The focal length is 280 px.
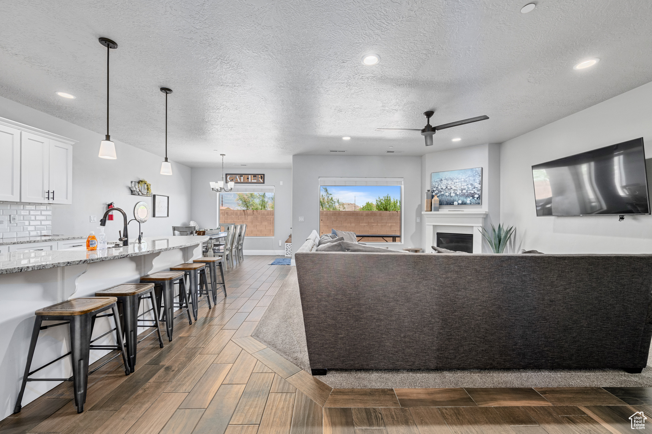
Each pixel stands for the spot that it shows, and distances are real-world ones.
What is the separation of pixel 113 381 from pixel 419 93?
3636 mm

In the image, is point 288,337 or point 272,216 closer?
point 288,337

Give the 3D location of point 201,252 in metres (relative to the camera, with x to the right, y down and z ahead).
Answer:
(-1.83, 0.53, 4.15)

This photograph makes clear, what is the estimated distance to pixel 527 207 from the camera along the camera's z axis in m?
4.53

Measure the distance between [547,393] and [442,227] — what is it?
4.27 metres

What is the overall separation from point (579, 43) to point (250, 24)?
8.02ft

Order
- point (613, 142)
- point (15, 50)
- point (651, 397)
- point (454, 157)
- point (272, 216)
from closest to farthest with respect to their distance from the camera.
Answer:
1. point (651, 397)
2. point (15, 50)
3. point (613, 142)
4. point (454, 157)
5. point (272, 216)

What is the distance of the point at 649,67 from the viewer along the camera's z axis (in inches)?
98.2

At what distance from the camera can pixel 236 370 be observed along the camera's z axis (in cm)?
202

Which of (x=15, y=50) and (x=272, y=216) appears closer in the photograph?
(x=15, y=50)

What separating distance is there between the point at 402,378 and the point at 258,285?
9.94ft

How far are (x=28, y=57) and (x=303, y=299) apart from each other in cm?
302

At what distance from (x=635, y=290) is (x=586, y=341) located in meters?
0.45

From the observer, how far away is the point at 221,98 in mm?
3164

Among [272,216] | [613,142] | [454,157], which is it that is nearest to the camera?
[613,142]

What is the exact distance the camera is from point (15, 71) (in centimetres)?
258

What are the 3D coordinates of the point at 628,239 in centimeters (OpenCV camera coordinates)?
(319, 23, 297)

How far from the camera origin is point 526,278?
1.83 metres

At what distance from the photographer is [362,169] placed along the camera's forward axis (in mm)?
6324

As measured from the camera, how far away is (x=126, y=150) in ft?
17.3

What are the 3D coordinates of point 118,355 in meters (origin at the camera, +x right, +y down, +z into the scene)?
(-1.54, 1.03, 2.09)

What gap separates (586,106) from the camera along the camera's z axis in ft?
11.1
